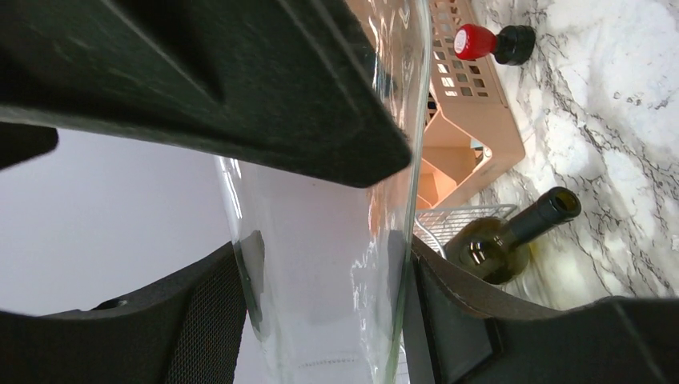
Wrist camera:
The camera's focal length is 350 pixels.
Which is at a greater distance from the camera, the point at (169,289) or the point at (235,108)? Answer in a sentence. Answer: The farther one is the point at (169,289).
Could you tell me how far apart the point at (378,230) and the point at (636,278) really are? Tell me briefly. Answer: About 28.5 cm apart.
depth from camera for the point at (19,192)
Answer in a sentence. Answer: The camera is 59.3 cm from the point at (19,192).
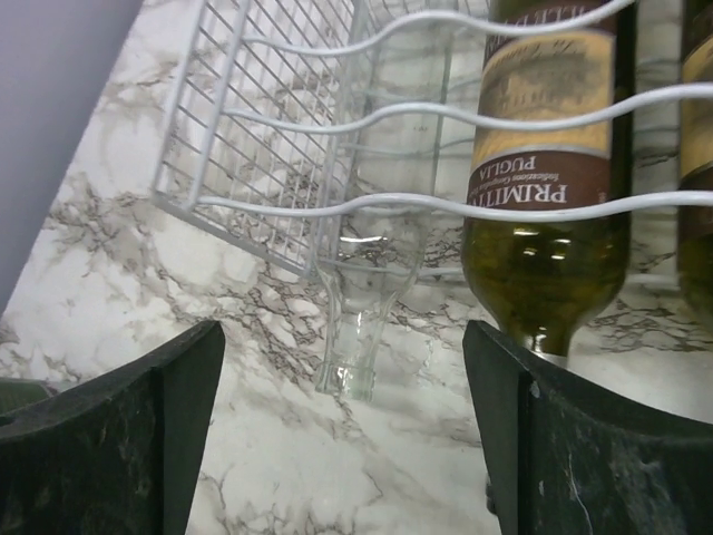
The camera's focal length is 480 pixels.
Which is at a greater distance from the camera, the point at (337,171) or the point at (105,464)? Answer in a sentence. Answer: The farther one is the point at (337,171).
Could you tell me how far apart the point at (281,465) and the point at (337,171) really are? Tell me briefly. Answer: About 19.6 cm apart.
depth from camera for the point at (413,381)
Answer in a sentence. Answer: The camera is 27.6 cm from the point at (413,381).
